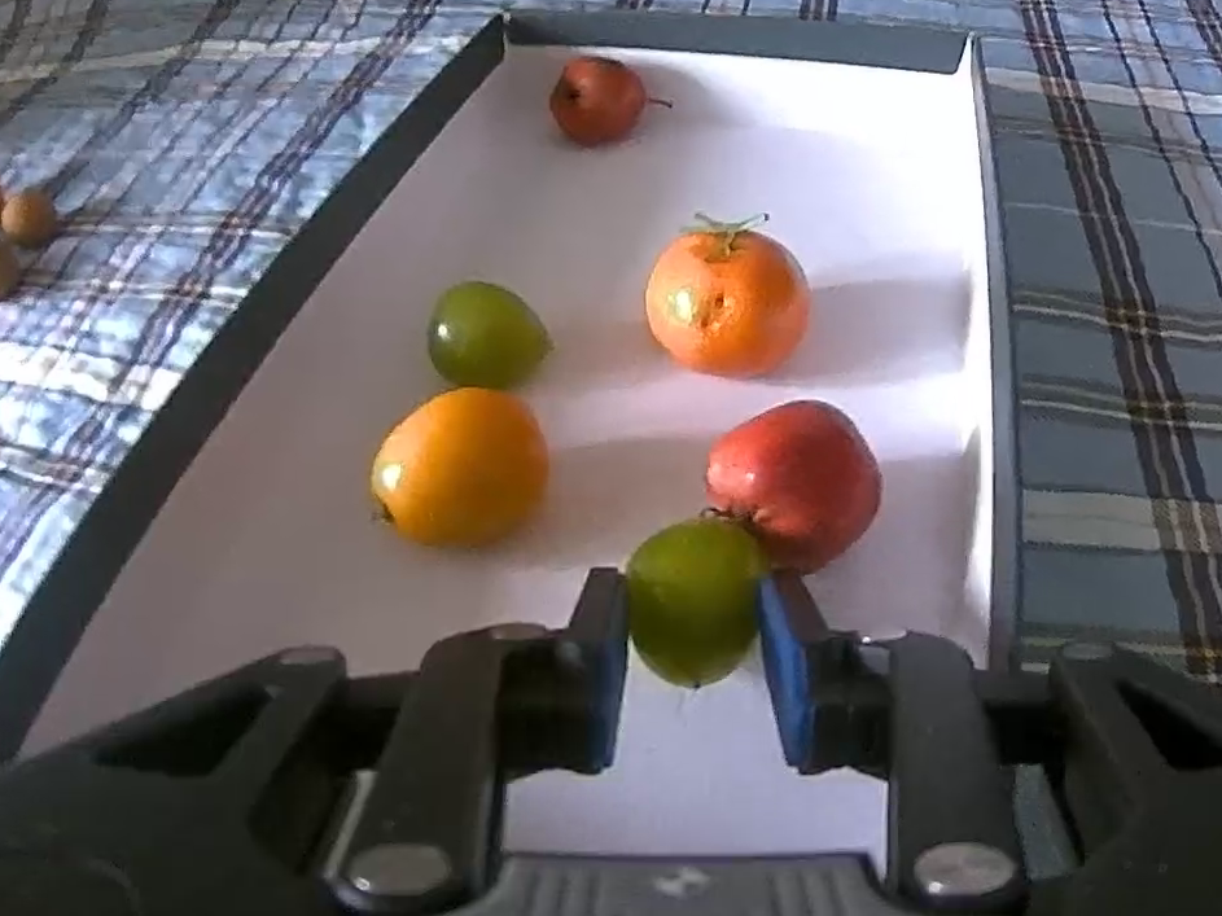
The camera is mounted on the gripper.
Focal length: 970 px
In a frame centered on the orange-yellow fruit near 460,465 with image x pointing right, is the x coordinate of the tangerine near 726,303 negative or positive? Positive.
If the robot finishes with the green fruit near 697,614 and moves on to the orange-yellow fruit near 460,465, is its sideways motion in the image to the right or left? Left.
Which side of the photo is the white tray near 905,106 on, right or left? Right.
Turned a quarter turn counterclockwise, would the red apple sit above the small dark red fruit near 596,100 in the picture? Yes.
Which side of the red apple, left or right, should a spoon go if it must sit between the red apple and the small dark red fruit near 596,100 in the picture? Left.
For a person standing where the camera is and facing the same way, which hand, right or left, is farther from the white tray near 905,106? Left.
